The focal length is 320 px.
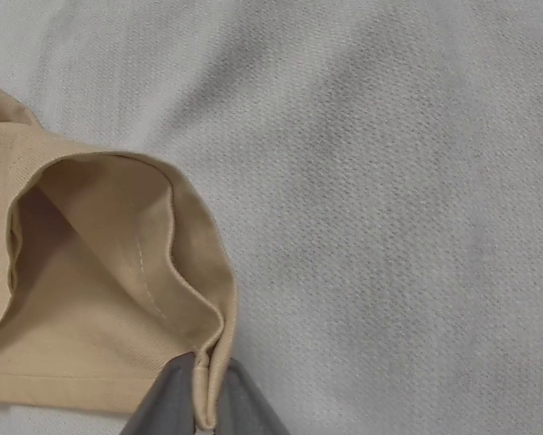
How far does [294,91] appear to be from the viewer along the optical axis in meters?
0.122

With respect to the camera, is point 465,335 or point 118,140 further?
point 118,140

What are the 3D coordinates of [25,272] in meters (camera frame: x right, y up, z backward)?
(-0.099, -0.025, -0.108)

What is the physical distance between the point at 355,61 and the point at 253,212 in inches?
2.83

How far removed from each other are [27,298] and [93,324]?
0.035 m

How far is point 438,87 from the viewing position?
0.114m

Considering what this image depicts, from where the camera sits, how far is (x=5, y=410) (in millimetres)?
105

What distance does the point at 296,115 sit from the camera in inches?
4.72

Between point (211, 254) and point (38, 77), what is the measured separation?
15.7cm

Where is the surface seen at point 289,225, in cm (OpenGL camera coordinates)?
(0.6, -0.3, -11.4)

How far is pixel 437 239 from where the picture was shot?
4.24 inches

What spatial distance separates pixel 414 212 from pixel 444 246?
0.051ft

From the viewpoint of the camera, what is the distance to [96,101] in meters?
0.135

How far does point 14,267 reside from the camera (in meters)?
0.105

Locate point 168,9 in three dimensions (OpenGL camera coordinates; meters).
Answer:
(-0.049, 0.106, -0.140)

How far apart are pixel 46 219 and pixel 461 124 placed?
6.42 inches

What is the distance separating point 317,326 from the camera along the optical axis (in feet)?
0.354

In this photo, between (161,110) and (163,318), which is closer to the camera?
(163,318)

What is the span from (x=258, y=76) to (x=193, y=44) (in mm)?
38

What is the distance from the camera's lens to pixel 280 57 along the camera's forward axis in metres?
0.125

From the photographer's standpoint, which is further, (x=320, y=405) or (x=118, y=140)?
(x=118, y=140)
